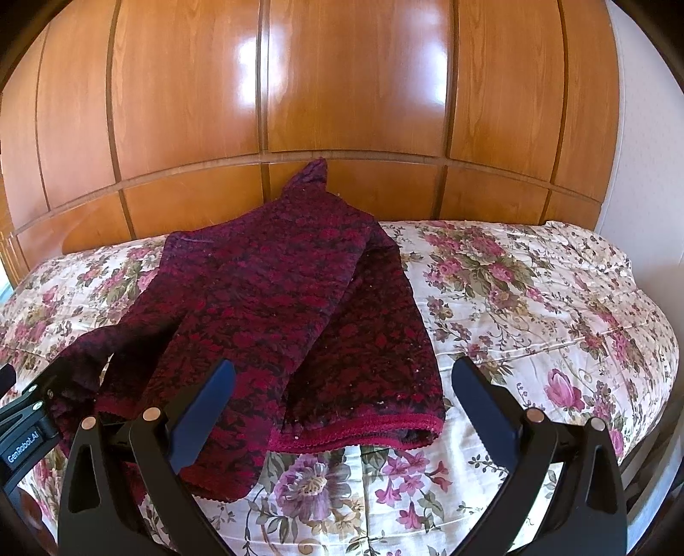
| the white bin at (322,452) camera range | Not in the image. |
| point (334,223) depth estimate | 13.6 in. |
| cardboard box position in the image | Not in view. |
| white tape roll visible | Nope. |
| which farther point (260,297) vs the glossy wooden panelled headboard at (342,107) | The glossy wooden panelled headboard at (342,107). |
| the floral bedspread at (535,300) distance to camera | 13.4 in. |
